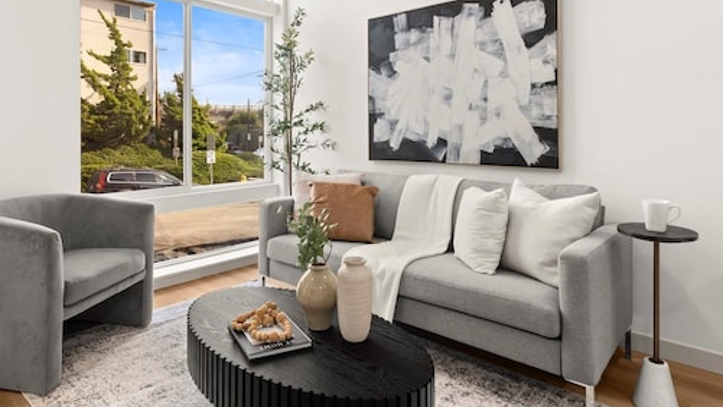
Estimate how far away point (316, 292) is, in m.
1.753
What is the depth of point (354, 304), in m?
1.664
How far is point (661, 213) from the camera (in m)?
1.950
